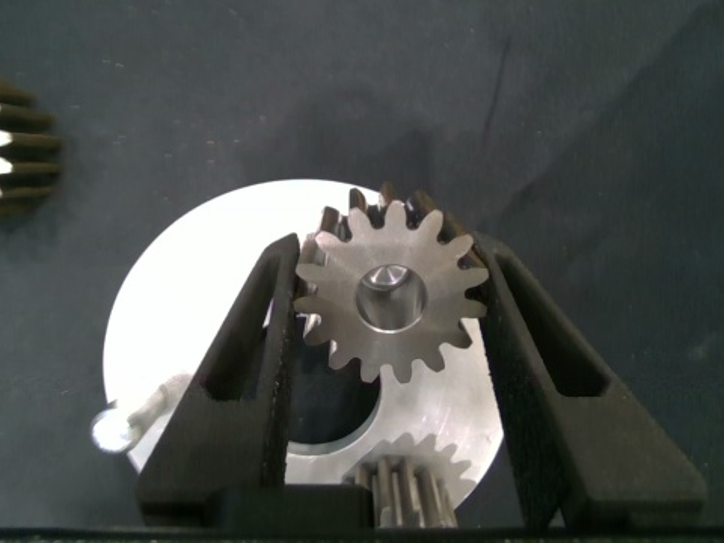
Let me know the depth of the spot at pixel column 104, row 231.
=> Its depth is about 15.9 cm.
What is the distance between the camera and the spot at pixel column 670, row 322?
=> Roughly 16.5 cm.
Depth estimate for the spot at pixel column 585, row 487, please.
=> About 6.5 cm.
Could you check if the spot at pixel column 344, row 192 is closer to the camera than 34 cm? Write 1 for yes and 0 for no.
=> 1
Give the depth of the spot at pixel column 424, row 512 relative to the camera.
=> About 15.3 cm from the camera.
distance camera the spot at pixel column 524, row 346
=> I'd estimate 8.7 cm.
